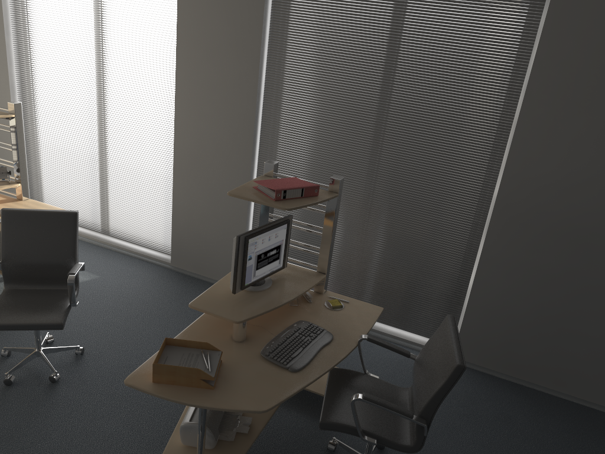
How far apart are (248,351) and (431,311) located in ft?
6.53

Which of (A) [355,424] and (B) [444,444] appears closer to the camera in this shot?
(A) [355,424]

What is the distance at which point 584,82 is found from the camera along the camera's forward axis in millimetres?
3377

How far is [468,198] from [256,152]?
5.95ft

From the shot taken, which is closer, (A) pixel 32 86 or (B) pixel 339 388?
(B) pixel 339 388

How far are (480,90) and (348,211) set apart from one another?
1.38 metres

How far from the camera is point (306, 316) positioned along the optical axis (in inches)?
132

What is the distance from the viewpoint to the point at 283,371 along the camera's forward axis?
9.21ft

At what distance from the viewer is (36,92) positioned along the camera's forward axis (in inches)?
209

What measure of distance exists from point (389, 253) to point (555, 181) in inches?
53.8

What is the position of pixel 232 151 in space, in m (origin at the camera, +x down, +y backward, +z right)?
(-0.65, -4.55, -0.61)

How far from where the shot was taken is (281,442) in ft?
10.9

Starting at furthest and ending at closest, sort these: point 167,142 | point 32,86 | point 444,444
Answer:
point 32,86
point 167,142
point 444,444

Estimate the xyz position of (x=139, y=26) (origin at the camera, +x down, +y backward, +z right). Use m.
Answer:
(-1.75, -4.60, -1.43)

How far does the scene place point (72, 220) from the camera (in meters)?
3.64

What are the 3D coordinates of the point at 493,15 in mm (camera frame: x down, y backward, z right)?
(-1423, -3520, 1284)

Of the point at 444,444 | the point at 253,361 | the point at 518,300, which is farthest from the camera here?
the point at 518,300

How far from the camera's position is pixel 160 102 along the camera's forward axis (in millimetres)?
4753

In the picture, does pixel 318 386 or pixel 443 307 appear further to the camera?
pixel 443 307

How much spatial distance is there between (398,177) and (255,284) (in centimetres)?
154

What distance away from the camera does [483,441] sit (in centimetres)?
353

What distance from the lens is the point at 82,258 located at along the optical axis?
17.1 feet

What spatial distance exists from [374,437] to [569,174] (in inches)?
87.3
